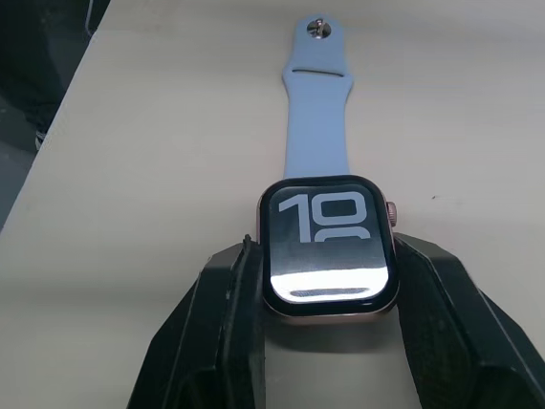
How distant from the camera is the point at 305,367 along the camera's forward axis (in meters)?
0.091

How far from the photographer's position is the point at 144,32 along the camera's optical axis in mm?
152

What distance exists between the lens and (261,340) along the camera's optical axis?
3.23 inches

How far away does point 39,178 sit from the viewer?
0.377ft

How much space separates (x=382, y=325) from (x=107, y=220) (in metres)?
0.082

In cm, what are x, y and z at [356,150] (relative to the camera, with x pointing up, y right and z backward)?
(1.8, 2.7, -12.4)

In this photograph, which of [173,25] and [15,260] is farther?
[173,25]

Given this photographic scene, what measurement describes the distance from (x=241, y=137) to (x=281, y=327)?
0.204 ft

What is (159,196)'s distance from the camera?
113 millimetres

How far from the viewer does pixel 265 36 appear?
15.2cm

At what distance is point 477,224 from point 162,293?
0.306 ft

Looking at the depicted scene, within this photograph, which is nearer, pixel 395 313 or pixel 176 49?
pixel 395 313

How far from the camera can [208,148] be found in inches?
4.81

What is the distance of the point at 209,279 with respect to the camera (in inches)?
2.98

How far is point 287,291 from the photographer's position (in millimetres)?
86

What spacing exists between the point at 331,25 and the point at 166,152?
0.295 ft

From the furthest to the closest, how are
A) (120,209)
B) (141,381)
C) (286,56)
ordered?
(286,56) → (120,209) → (141,381)

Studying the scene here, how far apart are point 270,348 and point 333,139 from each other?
0.069 meters

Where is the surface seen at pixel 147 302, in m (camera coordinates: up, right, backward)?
(-0.025, -0.032, -0.097)

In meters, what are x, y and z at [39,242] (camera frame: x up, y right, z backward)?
(-0.010, -0.065, -0.104)

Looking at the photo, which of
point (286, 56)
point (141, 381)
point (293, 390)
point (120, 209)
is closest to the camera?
point (141, 381)

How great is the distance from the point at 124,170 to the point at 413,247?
87 millimetres

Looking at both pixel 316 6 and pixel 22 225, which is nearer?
pixel 22 225
